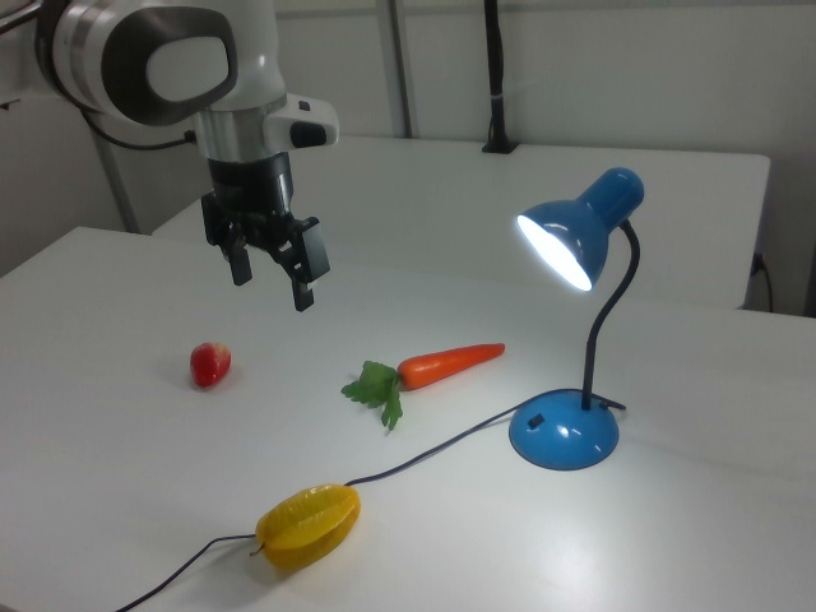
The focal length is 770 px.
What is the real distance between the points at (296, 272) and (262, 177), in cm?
10.1
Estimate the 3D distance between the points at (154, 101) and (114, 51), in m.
0.044
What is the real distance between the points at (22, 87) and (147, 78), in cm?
13.2
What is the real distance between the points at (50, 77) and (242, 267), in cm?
27.6
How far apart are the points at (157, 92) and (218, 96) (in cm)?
6.3
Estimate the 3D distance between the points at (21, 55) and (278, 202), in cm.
24.3
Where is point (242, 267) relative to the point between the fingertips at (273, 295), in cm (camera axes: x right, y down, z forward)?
-3.5, -3.1, 1.2
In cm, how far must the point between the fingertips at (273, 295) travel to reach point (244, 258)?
5.3
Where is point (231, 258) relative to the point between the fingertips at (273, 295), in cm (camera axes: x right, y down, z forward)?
-4.4, -3.9, -0.2
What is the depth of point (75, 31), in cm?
59.2
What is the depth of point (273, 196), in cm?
73.0
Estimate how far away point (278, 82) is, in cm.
69.0
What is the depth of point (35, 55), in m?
0.626
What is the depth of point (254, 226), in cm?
76.7
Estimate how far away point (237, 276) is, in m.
0.835
